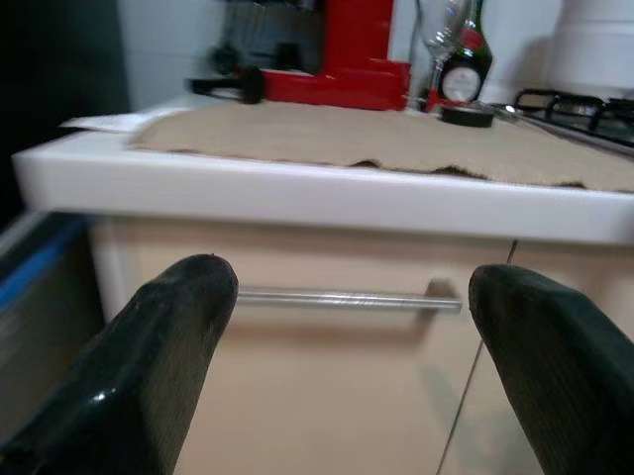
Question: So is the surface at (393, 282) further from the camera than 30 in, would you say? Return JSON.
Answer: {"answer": false}

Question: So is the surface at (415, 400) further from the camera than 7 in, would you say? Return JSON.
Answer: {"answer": true}

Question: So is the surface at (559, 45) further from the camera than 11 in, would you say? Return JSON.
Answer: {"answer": true}

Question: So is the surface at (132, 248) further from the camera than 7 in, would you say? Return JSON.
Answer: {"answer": true}

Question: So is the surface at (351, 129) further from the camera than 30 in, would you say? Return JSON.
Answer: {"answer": false}

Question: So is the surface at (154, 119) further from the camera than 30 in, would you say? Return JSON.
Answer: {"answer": false}

